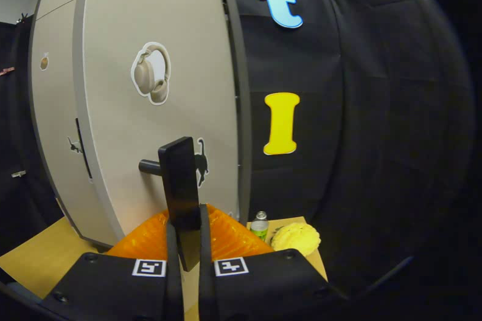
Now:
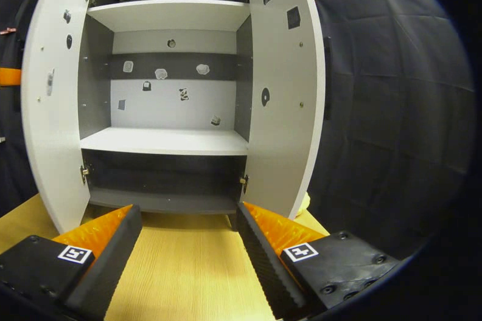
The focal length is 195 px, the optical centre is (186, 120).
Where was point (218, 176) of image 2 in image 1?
hidden
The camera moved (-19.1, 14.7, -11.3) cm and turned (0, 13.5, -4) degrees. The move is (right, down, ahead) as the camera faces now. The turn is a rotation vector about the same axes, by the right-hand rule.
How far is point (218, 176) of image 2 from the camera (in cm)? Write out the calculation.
Match in image 1: hidden, so can't triangulate
Depth by eye ~ 72.9 cm
